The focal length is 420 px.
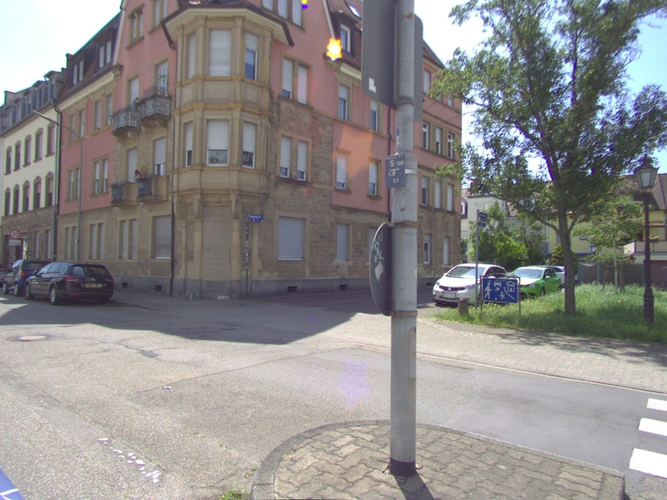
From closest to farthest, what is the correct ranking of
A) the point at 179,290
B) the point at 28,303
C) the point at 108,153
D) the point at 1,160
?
the point at 28,303 → the point at 179,290 → the point at 108,153 → the point at 1,160

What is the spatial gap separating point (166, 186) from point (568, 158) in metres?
14.7

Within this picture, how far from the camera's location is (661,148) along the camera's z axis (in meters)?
11.5

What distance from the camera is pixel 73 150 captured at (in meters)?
23.7

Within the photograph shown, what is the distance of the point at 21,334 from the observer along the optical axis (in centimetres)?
754

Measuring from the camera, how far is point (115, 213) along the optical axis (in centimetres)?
2003

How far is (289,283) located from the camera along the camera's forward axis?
1753 centimetres

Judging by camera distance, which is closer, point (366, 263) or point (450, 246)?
point (366, 263)

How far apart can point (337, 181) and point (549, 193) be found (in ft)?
29.2

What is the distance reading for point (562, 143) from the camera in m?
12.8

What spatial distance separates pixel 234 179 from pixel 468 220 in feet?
96.0

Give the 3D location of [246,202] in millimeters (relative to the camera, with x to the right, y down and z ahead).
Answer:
(-3415, -1790, 16023)

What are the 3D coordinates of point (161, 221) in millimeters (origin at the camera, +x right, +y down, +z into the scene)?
(-7518, -1222, 17737)

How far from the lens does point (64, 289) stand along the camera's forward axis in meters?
13.1

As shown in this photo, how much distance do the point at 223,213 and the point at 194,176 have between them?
5.60 ft

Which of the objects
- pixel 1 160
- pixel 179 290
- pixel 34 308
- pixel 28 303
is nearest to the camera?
pixel 34 308

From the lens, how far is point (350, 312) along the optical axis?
488 inches

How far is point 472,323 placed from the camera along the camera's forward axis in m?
10.6

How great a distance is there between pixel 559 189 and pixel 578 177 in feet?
5.88

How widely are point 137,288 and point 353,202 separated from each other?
35.8ft

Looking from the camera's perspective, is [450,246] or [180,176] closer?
[180,176]

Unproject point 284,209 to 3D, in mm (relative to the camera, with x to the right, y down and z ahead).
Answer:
(-2052, -1645, 17422)
